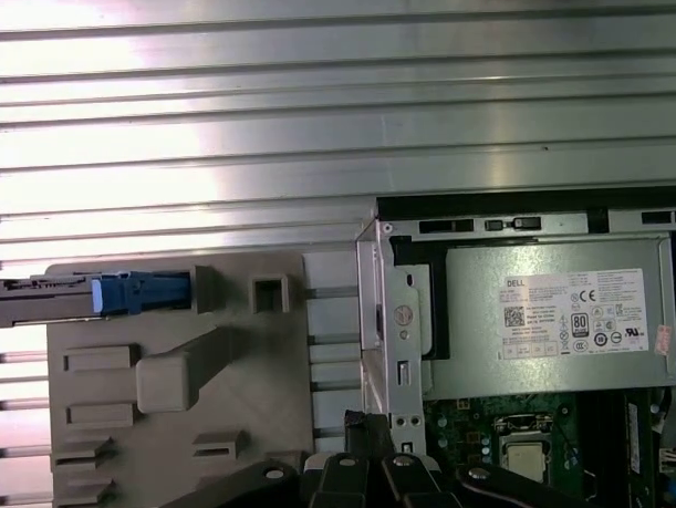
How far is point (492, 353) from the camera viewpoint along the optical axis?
21.9 cm

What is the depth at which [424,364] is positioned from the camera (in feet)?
0.71

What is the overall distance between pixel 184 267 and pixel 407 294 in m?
0.23

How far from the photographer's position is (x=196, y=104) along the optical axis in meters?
0.38

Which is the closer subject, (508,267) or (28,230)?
(508,267)

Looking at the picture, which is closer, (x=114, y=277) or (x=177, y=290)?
(x=114, y=277)

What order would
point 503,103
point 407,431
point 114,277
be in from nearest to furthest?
1. point 407,431
2. point 114,277
3. point 503,103

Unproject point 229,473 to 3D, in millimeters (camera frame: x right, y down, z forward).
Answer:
(-90, 182, 360)

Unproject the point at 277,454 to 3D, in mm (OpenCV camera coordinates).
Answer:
(-51, 167, 362)

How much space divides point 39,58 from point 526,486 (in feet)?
1.56

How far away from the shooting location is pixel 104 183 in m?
0.38

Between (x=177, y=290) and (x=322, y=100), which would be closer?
(x=177, y=290)

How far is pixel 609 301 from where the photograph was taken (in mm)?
221

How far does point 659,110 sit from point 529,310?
11.89 inches

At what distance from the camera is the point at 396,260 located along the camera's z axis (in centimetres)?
20.7

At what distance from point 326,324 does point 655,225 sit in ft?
0.80

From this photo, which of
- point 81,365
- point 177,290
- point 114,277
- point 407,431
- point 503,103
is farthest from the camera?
point 503,103

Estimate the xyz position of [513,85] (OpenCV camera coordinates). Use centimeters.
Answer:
(15.7, -15.0, 38.9)

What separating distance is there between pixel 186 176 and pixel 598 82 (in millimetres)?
376

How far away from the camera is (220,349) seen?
33.3 centimetres

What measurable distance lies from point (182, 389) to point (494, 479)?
0.574 feet

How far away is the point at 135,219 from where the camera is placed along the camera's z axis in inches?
14.89

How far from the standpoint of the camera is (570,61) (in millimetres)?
391
